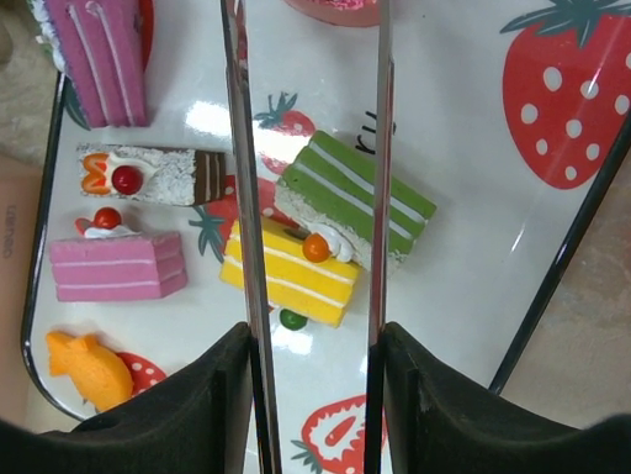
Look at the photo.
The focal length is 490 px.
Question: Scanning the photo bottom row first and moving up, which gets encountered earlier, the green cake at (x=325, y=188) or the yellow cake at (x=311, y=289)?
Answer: the yellow cake

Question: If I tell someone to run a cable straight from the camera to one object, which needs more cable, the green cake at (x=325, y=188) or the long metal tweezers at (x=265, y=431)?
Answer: the green cake

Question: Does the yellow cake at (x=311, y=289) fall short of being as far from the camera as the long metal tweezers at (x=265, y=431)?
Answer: no

